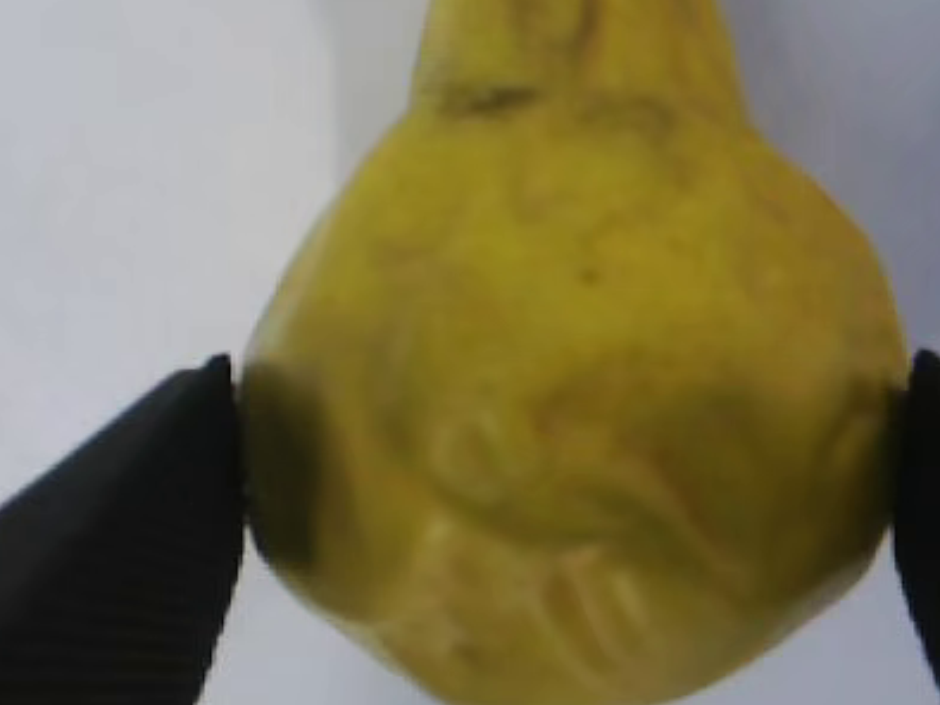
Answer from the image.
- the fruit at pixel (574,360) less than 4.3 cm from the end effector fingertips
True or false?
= true
